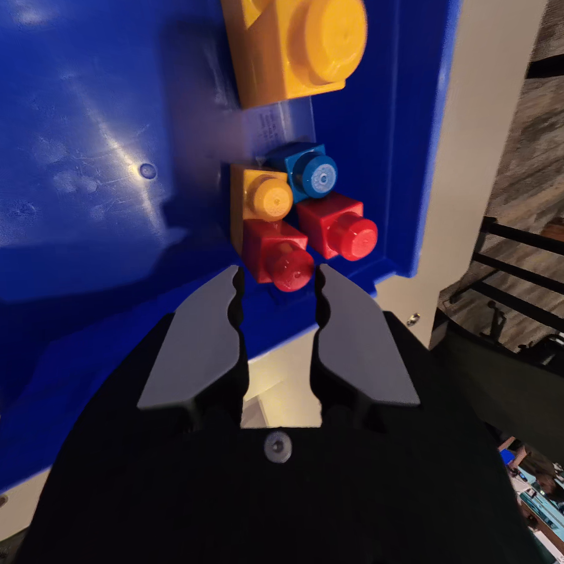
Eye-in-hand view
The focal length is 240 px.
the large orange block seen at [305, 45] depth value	3.4 inches.
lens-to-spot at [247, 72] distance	5.3 inches.
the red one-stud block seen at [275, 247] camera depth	5.5 inches.
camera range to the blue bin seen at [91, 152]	5.8 inches.
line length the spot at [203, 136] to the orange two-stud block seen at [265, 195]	2.7 inches.
